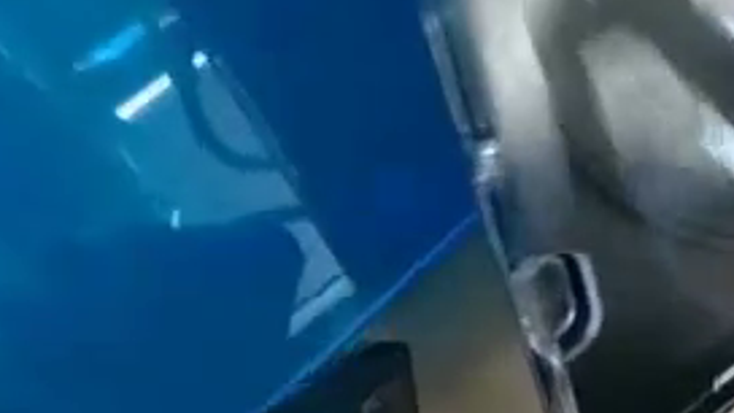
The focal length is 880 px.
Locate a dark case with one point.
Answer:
[721, 276]

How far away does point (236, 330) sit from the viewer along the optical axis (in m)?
0.129

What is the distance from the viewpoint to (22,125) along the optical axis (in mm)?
124

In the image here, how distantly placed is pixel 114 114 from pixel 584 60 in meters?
0.067

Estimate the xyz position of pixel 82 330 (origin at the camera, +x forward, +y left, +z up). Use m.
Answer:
(0.124, 0.037, -0.017)

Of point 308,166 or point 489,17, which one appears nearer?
point 489,17

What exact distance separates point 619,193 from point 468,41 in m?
0.024

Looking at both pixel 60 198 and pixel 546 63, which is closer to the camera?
pixel 546 63

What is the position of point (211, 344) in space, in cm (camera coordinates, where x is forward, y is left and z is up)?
(12.8, 2.1, -2.0)

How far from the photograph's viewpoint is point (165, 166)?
0.420ft

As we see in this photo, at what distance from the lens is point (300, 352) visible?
0.131m

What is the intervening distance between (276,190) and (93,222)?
2.5 cm

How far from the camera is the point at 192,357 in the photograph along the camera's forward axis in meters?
0.127

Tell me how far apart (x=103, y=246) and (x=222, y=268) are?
0.016 meters

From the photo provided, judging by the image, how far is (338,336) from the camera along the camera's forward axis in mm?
132

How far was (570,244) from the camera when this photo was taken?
3.72 inches

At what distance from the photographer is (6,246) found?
122 millimetres
